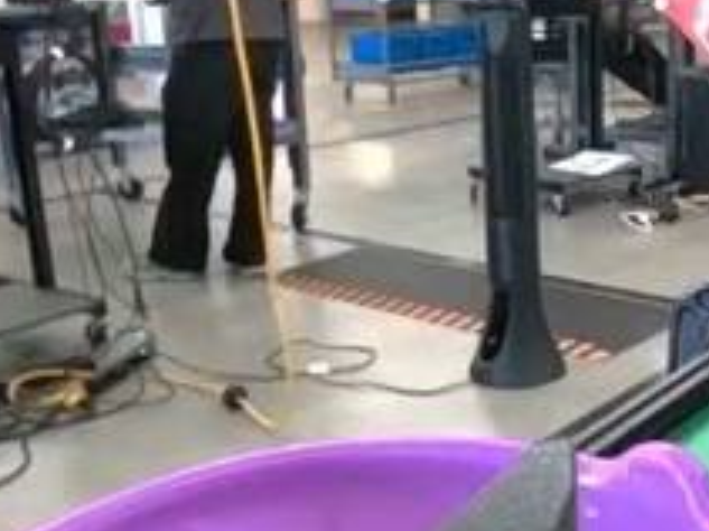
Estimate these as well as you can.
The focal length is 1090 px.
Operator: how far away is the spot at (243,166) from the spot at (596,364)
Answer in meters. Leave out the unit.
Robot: 1.64
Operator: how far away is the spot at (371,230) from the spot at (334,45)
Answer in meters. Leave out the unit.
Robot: 2.23
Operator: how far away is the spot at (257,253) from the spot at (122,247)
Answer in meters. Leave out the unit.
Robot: 0.47
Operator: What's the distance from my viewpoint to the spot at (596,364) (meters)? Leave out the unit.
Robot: 2.98
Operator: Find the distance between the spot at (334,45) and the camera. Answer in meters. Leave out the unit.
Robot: 6.49
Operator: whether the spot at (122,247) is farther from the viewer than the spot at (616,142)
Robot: no
